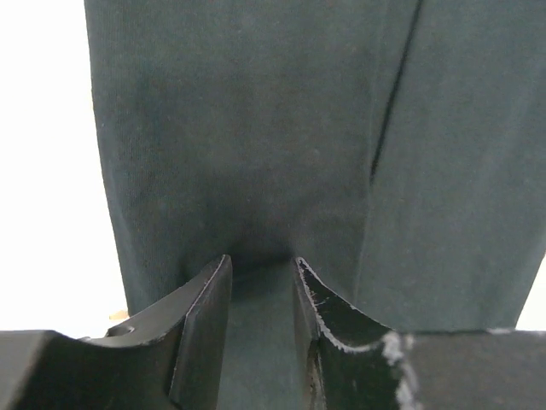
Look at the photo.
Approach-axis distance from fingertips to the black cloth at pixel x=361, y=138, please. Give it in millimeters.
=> About 45mm.
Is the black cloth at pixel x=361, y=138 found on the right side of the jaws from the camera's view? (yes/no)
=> yes
